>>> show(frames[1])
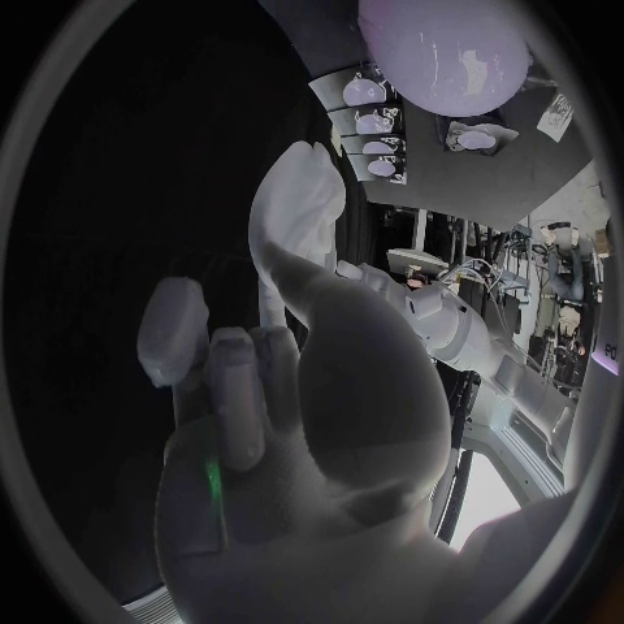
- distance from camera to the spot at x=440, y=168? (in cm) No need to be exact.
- Around 33 cm
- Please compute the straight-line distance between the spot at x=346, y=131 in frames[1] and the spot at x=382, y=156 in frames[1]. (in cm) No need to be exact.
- Around 12 cm
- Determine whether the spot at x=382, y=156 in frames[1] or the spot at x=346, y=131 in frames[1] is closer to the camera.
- The spot at x=346, y=131 in frames[1]
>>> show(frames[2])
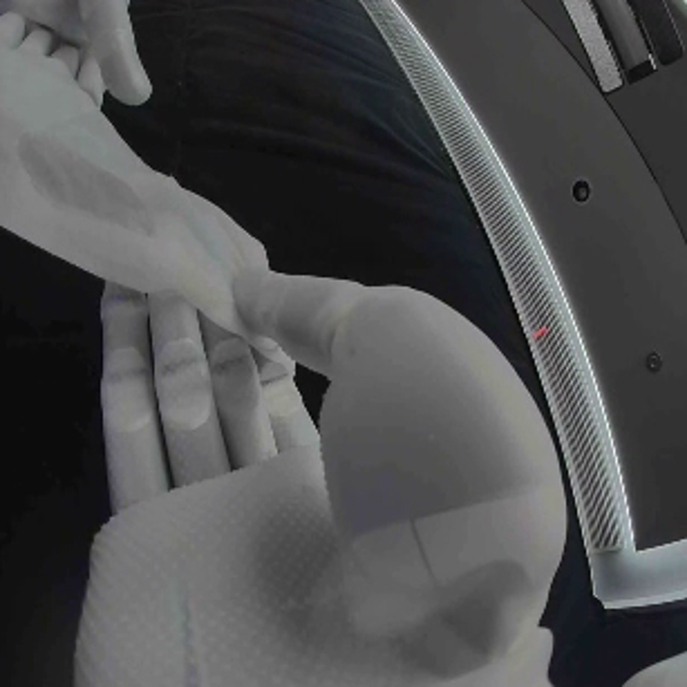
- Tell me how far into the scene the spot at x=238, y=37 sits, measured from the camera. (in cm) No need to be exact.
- Around 94 cm
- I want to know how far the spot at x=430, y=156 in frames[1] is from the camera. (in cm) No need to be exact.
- Around 31 cm
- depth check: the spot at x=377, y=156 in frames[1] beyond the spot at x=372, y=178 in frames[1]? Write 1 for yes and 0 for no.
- 0
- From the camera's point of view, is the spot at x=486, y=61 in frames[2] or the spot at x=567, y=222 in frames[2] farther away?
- The spot at x=486, y=61 in frames[2]
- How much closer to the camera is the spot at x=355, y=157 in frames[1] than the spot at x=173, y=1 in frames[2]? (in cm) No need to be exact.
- 42 cm
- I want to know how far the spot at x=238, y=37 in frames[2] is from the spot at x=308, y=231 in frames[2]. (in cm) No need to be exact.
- Around 84 cm
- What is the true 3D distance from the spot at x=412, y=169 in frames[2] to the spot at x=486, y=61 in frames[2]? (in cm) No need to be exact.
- Around 84 cm
